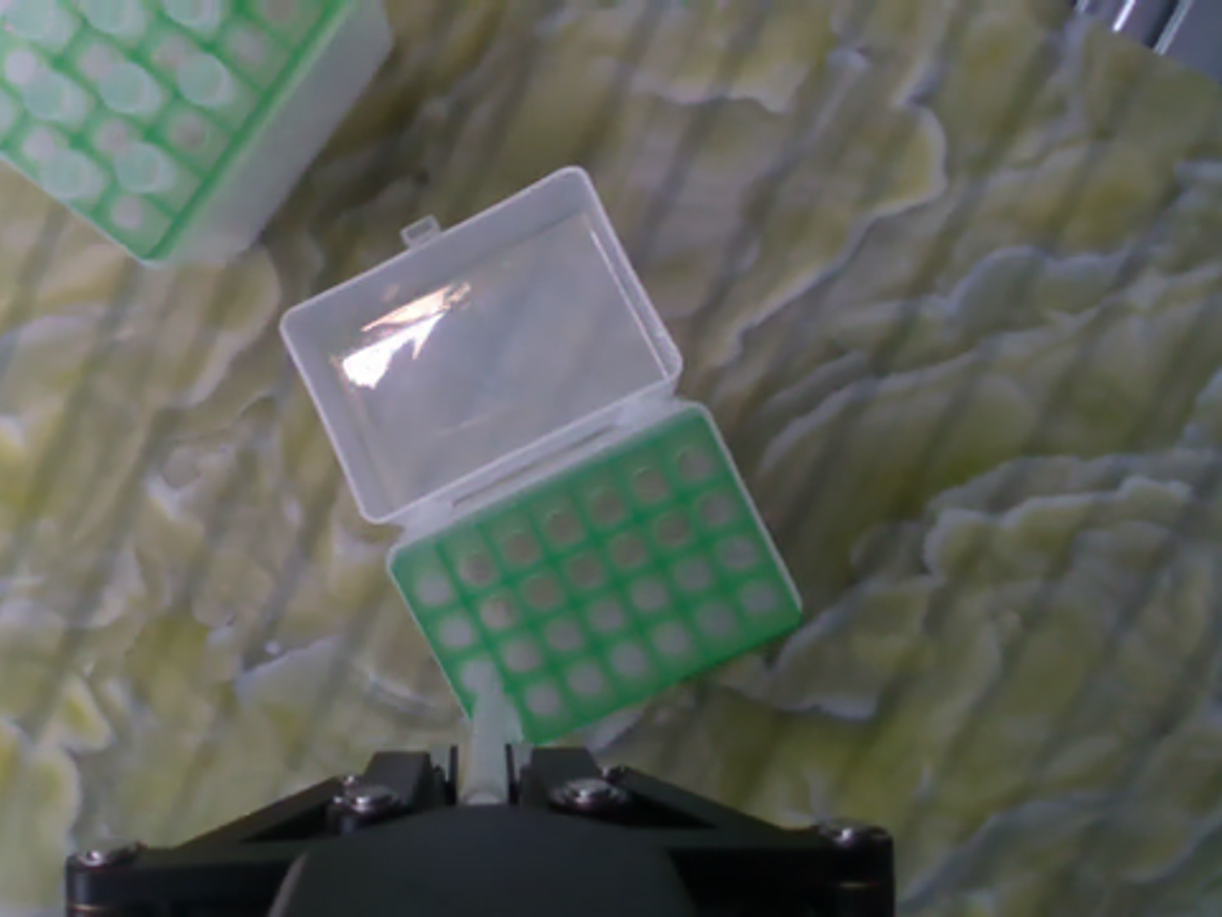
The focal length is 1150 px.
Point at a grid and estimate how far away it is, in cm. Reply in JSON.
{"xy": [599, 587], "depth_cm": 39.9}
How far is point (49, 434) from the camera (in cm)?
52.9
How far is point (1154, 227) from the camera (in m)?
0.507
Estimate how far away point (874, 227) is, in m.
0.508
